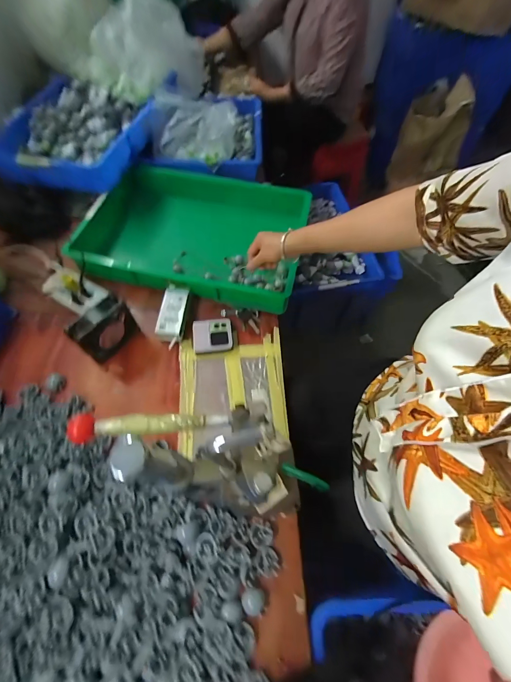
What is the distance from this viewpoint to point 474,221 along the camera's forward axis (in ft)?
1.01

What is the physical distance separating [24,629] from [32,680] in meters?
0.06

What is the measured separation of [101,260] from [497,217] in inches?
29.40

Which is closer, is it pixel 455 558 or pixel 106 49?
pixel 455 558

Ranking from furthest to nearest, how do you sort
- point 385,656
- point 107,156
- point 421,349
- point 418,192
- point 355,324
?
point 355,324
point 107,156
point 385,656
point 418,192
point 421,349

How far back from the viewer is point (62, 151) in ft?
2.90

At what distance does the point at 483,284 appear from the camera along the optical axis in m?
0.26

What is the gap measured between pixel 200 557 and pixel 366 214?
592mm

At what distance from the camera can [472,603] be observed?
0.18 metres

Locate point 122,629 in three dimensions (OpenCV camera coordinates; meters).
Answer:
(-0.195, 0.423, 0.439)

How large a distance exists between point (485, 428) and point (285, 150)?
1.72 m

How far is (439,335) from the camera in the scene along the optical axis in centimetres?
27.0

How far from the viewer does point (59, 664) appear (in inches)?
16.26

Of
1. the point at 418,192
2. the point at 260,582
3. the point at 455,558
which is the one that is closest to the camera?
the point at 455,558

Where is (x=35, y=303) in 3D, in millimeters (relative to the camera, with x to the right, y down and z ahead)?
(-584, -100, 794)

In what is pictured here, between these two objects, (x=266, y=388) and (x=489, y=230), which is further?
(x=266, y=388)

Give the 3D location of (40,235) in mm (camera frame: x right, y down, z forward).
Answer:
(-673, -328, 934)

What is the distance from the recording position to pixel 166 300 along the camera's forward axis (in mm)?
698

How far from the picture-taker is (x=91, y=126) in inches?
37.16

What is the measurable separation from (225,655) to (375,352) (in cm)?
171.2

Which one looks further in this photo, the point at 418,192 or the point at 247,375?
the point at 247,375

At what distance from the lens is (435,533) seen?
21.0 cm

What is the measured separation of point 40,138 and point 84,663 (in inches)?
51.73
